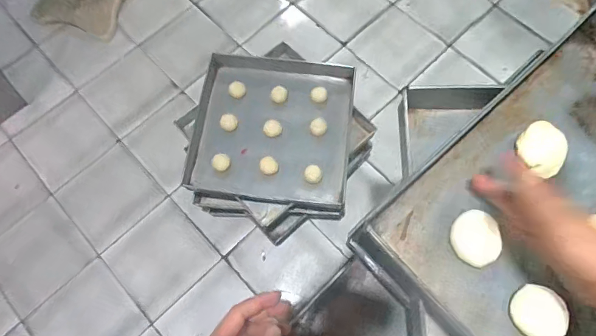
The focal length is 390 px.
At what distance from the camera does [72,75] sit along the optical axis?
1.45 m

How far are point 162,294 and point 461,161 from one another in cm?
110.4

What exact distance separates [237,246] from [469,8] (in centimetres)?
133.2

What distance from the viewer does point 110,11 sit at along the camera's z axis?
1.55 m

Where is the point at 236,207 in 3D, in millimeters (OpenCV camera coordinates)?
(-185, 121, 1183)

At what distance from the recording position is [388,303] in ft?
1.82

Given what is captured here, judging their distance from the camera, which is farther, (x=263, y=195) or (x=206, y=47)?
(x=206, y=47)

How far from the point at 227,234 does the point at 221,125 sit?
1.325ft

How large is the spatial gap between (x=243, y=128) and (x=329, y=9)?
82.8 cm

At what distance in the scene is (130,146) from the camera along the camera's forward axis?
1.45m

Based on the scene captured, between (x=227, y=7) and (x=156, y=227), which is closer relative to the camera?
(x=156, y=227)

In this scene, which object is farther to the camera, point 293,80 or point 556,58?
point 293,80

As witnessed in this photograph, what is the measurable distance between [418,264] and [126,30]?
1501mm

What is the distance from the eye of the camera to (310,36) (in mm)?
1732

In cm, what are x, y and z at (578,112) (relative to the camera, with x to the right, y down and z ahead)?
(37.8, -7.4, 52.8)

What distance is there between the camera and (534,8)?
5.375 feet

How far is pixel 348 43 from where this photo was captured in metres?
1.58

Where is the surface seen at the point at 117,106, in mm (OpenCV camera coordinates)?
(-671, -227, 1448)

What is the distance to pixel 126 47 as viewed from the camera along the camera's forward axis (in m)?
1.52

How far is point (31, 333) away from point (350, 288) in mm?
1149

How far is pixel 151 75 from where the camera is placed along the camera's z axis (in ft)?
4.94

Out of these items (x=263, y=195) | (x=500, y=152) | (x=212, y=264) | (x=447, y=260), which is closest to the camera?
(x=447, y=260)

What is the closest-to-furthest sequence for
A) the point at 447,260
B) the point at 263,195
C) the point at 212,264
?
the point at 447,260
the point at 263,195
the point at 212,264
